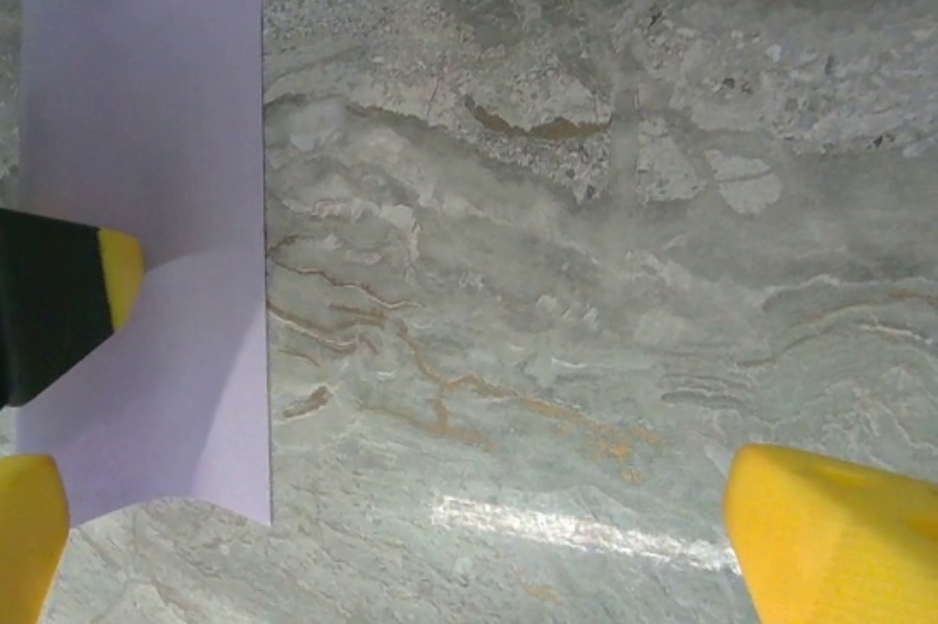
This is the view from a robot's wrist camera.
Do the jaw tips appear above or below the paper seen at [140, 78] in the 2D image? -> The jaw tips appear below the paper seen at [140, 78] in the 2D image.
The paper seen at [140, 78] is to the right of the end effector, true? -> No
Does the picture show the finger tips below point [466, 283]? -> Yes.
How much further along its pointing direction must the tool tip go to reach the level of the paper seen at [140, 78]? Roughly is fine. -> Something like 20cm.
